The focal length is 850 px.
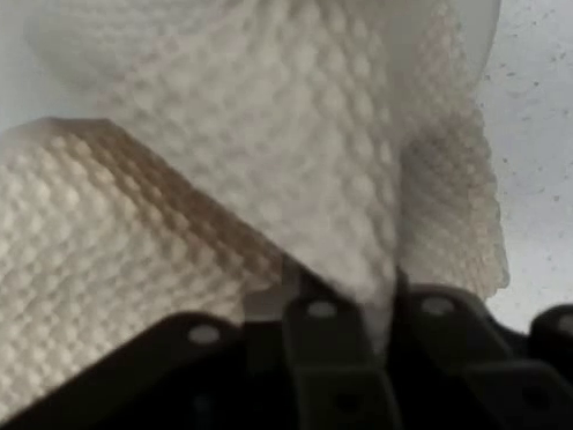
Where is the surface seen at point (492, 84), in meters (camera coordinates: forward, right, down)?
(0.367, 0.085, -0.055)

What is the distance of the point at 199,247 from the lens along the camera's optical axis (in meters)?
0.163

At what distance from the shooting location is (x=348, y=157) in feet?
0.471

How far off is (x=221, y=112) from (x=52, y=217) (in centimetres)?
4.1

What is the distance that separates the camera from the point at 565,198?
41.1cm

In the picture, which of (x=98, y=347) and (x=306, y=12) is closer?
(x=306, y=12)

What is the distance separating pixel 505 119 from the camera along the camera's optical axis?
0.380 meters

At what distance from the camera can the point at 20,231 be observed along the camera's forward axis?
162 millimetres

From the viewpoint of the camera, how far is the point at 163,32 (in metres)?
0.149

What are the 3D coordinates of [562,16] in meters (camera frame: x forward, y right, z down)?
(0.352, 0.108, -0.079)

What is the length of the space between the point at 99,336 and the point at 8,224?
0.095 ft

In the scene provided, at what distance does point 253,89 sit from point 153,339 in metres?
0.049

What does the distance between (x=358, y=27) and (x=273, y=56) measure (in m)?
0.015

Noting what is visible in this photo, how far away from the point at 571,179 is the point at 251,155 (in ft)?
0.953

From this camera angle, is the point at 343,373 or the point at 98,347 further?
the point at 98,347

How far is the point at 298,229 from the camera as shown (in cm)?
14.5

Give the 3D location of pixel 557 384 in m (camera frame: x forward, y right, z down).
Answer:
(0.106, 0.032, 0.020)

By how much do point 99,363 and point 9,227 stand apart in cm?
6.0

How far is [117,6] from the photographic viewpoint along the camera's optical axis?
0.150 metres

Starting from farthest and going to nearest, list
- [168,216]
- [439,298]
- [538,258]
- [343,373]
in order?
1. [538,258]
2. [168,216]
3. [439,298]
4. [343,373]

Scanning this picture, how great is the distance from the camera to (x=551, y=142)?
39.1 centimetres

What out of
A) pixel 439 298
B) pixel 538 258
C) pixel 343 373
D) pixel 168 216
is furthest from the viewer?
pixel 538 258
